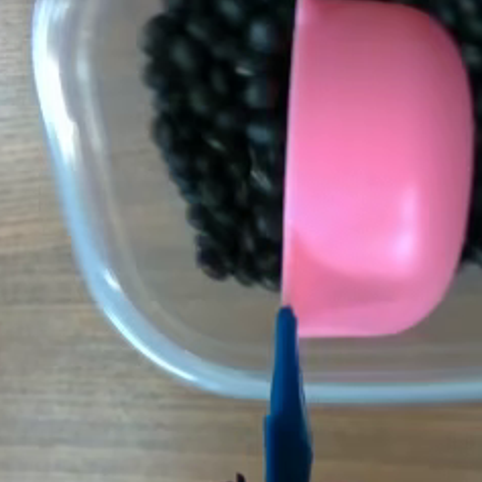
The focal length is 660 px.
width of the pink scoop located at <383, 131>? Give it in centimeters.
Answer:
Approx. 4.3 centimeters
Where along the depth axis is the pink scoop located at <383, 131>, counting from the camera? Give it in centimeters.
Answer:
Approx. 14.6 centimeters
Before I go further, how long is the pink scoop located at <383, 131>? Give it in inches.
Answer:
Approx. 3.0 inches
